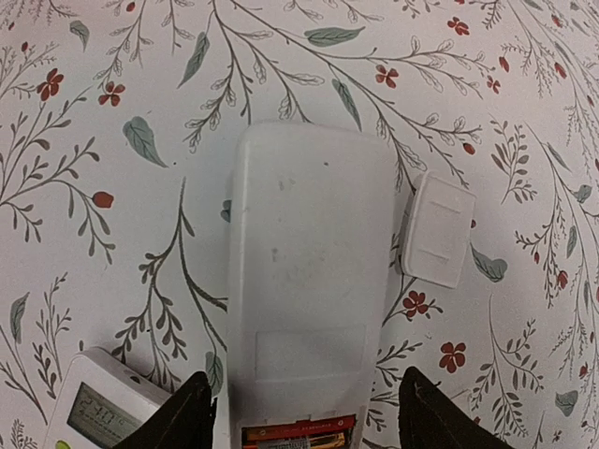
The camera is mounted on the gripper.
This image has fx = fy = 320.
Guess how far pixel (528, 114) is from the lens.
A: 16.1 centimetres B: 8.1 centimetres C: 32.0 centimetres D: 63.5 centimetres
A
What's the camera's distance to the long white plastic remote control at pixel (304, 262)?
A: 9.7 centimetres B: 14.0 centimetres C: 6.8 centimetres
A
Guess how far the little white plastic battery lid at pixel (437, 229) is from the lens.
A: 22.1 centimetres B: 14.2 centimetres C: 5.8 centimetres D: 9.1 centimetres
B
